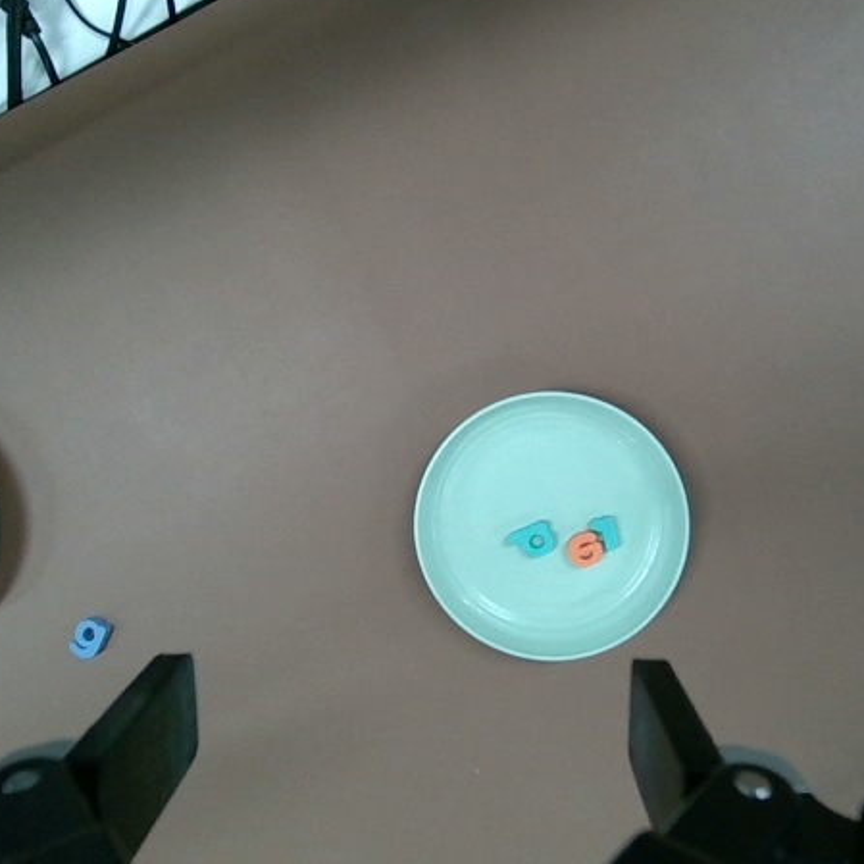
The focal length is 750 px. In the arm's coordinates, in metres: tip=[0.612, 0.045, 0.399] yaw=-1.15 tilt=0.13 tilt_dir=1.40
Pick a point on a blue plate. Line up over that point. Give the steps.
Blue plate: pixel (551, 522)
Where the gripper would land: (504, 460)
Error right in the image ≈ 0.035 m
Error up in the image ≈ -0.047 m
Image right, in the arm's axes = (cos(yaw), sin(yaw)) = (cos(-1.15), sin(-1.15)) = (0.408, -0.913)
Image up, in the arm's axes = (-sin(yaw), cos(yaw)) = (0.913, 0.408)
Move = error right × image right + error up × image up = 0.035 × (0.408, -0.913) + (-0.047) × (0.913, 0.408) = (-0.029, -0.051) m
Goal = tip + move = (0.612, 0.045) + (-0.029, -0.051) = (0.583, -0.006) m
Distance to move = √((-0.029)² + (-0.051)²) = 0.059 m
Lined up to begin with (within 0.02 m)? 0.059 ≥ 0.02, so no
